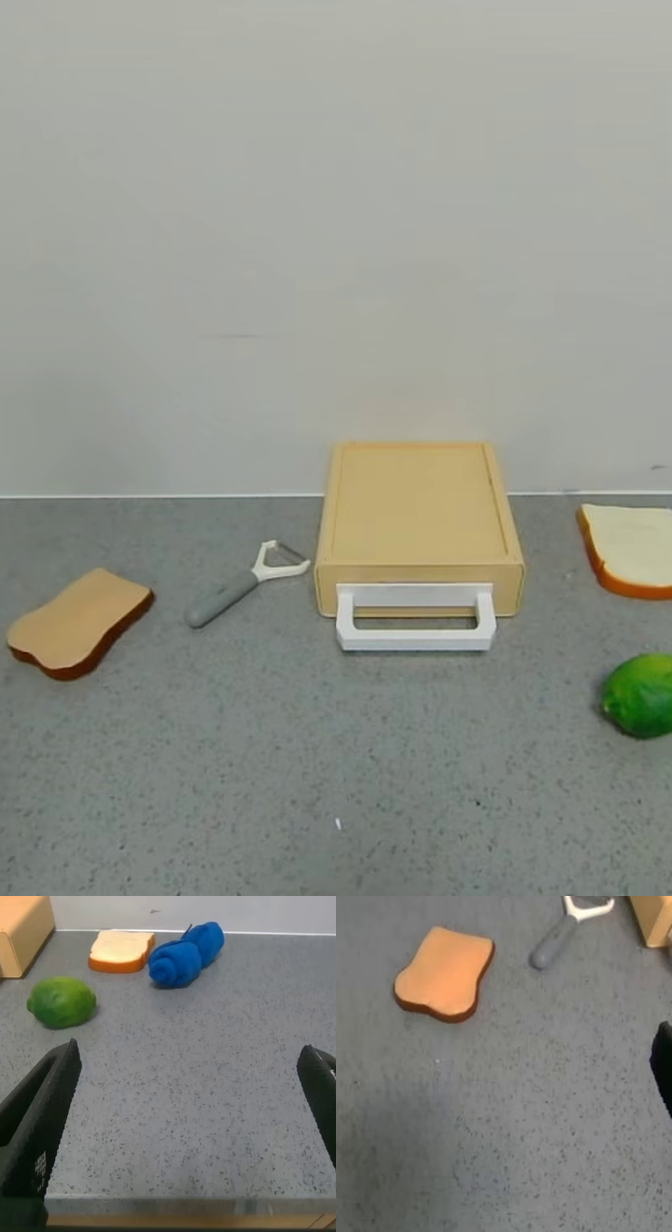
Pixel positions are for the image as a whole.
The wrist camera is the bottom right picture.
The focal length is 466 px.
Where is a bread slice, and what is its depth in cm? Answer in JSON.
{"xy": [444, 972], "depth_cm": 52.6}
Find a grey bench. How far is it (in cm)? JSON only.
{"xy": [467, 1180], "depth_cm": 44.1}
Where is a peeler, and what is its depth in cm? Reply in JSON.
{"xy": [569, 924], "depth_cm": 55.4}
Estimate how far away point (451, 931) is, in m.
0.553
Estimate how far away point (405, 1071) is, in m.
0.498
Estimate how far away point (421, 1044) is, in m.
0.511
